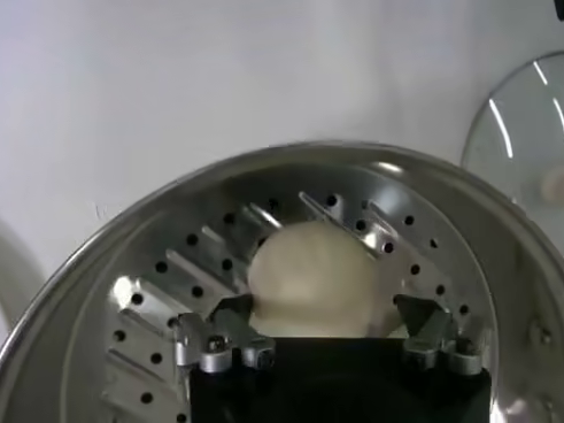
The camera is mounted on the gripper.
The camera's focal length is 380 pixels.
Which one is more in the foreground, the spot at pixel (55, 246) or the spot at pixel (196, 278)?
a. the spot at pixel (196, 278) b. the spot at pixel (55, 246)
a
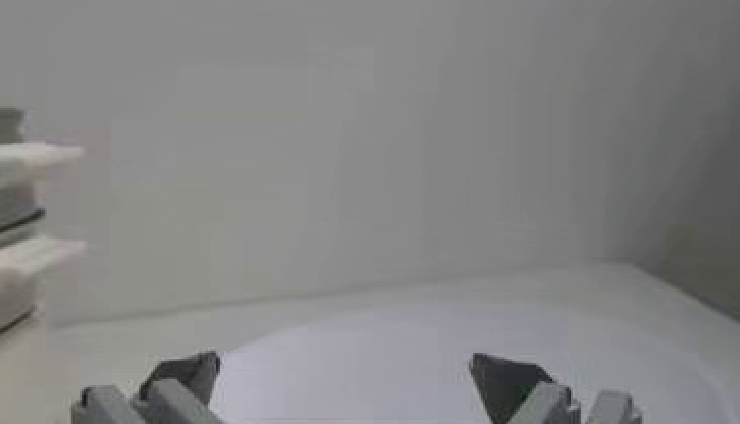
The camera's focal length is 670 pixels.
Which one is more in the foreground, the spot at pixel (449, 339) or the spot at pixel (543, 239)?
a. the spot at pixel (449, 339) b. the spot at pixel (543, 239)
a
